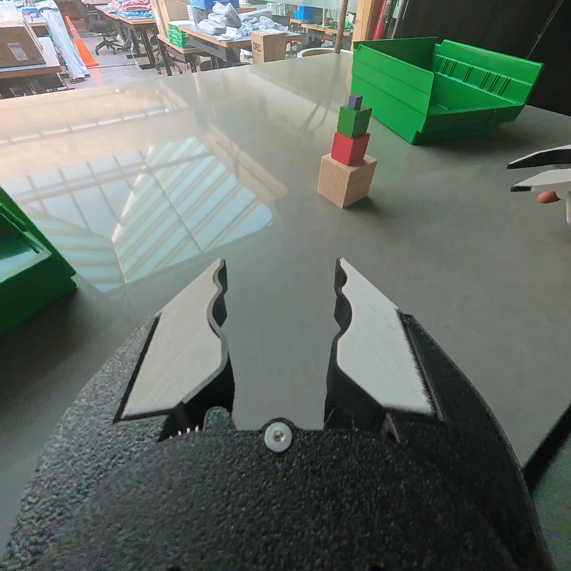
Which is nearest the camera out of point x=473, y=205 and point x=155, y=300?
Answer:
point x=155, y=300
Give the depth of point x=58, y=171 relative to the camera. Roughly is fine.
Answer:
38 centimeters
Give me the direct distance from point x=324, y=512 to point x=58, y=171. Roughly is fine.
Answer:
55 centimeters
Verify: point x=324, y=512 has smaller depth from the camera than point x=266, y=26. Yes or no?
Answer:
yes
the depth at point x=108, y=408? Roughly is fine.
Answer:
6 centimeters
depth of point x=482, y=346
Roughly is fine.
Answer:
21 centimeters
